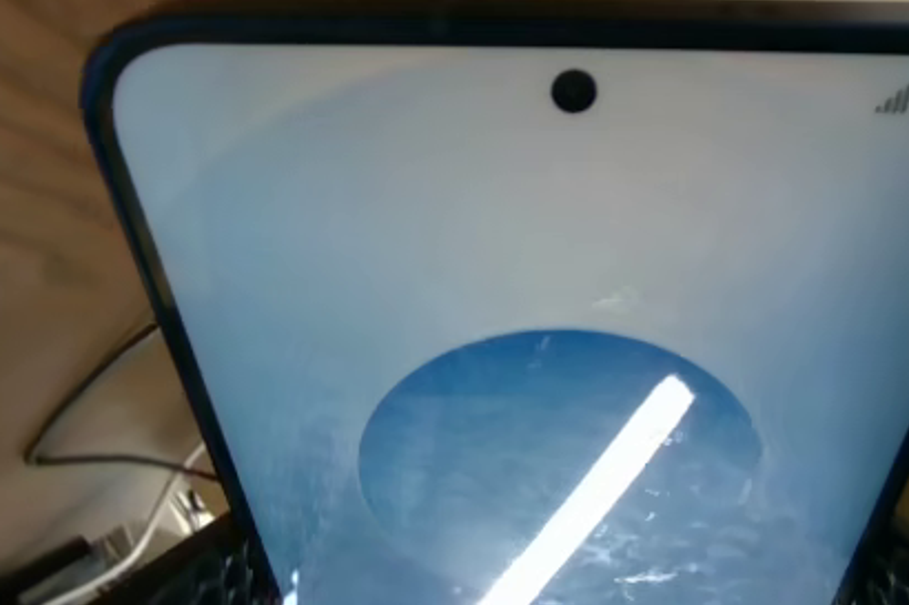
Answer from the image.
**Question:** How far off are the gripper fingertips from the phone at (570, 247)?
(a) 5 centimetres (b) 8 centimetres
**Answer:** (a)

**Question:** Please state the horizontal and vertical adjustment that aligns the gripper's axis with the white strip at (655, 419).
(a) 1 centimetre to the right, 3 centimetres down (b) 1 centimetre to the right, 3 centimetres up
**Answer:** (b)

